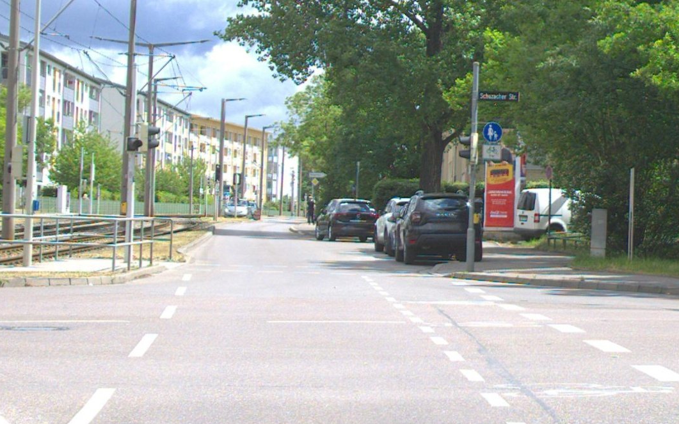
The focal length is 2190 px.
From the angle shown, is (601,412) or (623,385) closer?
(601,412)

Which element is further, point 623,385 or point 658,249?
point 658,249

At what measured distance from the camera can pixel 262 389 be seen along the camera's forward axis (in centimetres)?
1592

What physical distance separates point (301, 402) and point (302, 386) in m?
1.23

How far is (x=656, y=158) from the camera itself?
4735 centimetres

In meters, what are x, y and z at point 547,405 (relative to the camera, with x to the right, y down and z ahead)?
(1.41, 1.30, 14.79)

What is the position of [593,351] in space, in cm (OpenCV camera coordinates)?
(229, 125, 1969)

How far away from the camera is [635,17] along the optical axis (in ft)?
139

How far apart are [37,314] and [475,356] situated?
23.7 feet

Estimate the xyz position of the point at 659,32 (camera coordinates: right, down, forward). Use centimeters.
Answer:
(622, -348, 4239)

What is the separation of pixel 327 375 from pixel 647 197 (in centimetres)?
2918

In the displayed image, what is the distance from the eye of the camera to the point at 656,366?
18.0m

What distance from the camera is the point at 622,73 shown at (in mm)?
45088

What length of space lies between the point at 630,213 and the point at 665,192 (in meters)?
0.91

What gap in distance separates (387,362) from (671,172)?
31.5 meters

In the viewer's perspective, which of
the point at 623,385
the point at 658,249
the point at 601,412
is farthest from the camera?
the point at 658,249

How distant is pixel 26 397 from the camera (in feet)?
48.7

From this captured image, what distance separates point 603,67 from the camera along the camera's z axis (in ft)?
146

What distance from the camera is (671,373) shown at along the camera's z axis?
1730 cm

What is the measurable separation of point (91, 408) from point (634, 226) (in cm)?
3477

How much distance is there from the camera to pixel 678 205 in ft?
157

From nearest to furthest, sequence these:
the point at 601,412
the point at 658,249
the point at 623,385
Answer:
the point at 601,412 < the point at 623,385 < the point at 658,249
